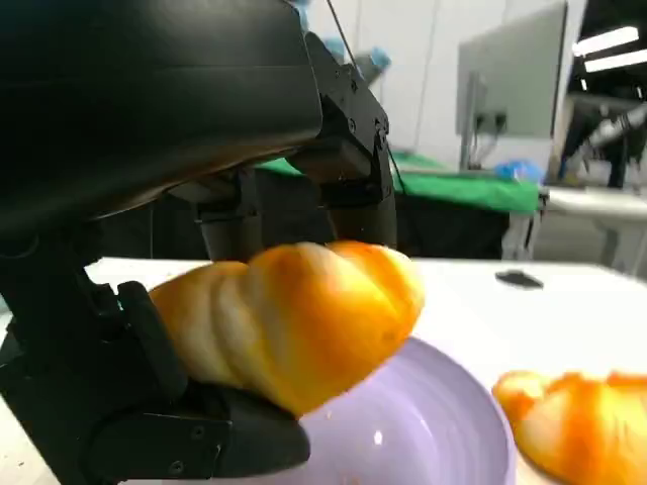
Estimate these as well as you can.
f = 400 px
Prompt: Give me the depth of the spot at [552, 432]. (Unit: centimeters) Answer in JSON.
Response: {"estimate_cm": 19.1}

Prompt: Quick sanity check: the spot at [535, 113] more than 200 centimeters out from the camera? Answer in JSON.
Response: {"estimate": false}

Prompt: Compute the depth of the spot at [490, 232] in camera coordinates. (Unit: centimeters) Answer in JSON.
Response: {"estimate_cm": 84.0}

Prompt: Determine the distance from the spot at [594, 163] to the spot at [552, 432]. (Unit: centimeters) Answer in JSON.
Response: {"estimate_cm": 223.7}

